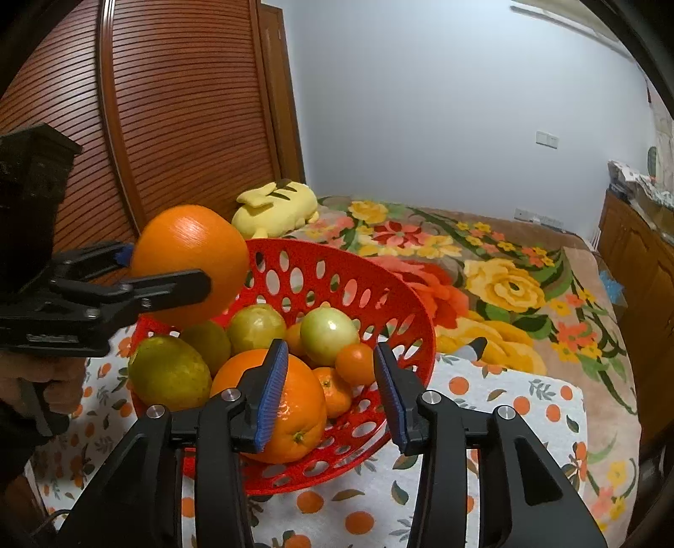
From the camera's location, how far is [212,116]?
0.767 meters

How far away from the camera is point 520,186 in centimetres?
141.8

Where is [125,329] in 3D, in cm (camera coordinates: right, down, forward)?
(-33.3, 8.2, 31.8)

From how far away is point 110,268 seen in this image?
0.151 metres

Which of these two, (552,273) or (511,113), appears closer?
(552,273)

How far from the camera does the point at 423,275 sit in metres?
0.816

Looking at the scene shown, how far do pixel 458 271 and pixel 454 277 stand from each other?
0.144 feet

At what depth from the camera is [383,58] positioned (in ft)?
4.371

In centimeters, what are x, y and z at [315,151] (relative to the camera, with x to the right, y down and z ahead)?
(-12.6, -111.2, 207.4)

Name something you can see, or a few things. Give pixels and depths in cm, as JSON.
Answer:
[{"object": "small mandarin", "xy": [356, 363], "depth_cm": 19.0}, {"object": "floral blanket", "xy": [506, 287], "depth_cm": 71.2}, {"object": "pear-like green fruit", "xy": [169, 373], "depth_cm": 13.3}]

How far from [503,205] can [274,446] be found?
2.079 metres

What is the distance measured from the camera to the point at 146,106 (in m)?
0.526

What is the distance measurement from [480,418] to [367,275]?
183mm

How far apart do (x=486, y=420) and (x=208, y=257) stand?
15.4 centimetres

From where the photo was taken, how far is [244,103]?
876mm

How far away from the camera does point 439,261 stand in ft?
2.855

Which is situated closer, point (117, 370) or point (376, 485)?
point (376, 485)

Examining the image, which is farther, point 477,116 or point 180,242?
point 477,116
